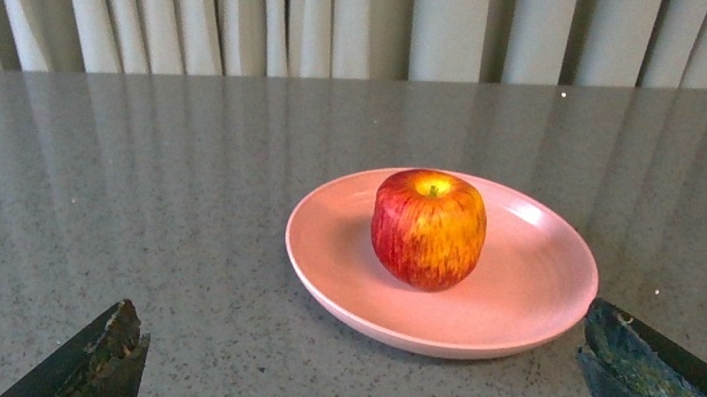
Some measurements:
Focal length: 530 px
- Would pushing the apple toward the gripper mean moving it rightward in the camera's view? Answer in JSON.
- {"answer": "no"}
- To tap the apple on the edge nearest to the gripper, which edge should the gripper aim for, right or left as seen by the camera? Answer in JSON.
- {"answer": "left"}
